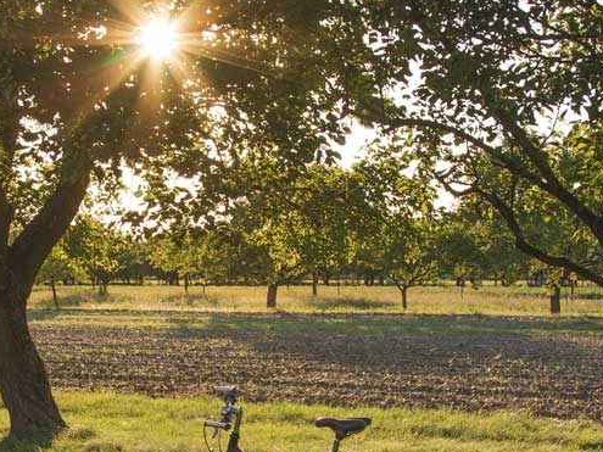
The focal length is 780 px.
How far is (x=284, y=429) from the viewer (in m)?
15.0

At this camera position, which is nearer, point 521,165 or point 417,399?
point 521,165

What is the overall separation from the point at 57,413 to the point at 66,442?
1.63m

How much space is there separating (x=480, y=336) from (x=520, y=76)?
32.8 meters

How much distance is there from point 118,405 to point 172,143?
1060cm

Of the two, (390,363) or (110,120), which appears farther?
(390,363)

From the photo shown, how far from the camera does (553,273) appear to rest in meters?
13.4

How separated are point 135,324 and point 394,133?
37.0 metres

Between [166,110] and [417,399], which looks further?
[417,399]

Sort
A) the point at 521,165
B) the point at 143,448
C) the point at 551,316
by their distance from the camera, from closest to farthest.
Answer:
the point at 521,165, the point at 143,448, the point at 551,316

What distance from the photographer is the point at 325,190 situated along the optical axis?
12.6 m

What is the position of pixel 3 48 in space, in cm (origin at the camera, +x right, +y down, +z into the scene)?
(-297, -177, 761)

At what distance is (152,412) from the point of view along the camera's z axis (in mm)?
17179

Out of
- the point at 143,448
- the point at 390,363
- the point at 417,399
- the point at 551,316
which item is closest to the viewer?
the point at 143,448

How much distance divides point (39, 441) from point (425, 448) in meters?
6.39

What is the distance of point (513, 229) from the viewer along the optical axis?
34.0ft

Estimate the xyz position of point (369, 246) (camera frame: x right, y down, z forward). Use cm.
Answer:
(119, 36, 1365)

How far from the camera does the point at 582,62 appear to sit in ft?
22.2

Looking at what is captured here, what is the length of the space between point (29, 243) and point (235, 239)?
347cm

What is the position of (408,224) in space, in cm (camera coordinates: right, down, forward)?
(167, -2, 1216)

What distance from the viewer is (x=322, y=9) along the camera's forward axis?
26.3 ft

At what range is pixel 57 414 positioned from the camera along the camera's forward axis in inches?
537

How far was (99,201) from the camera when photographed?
51.0ft
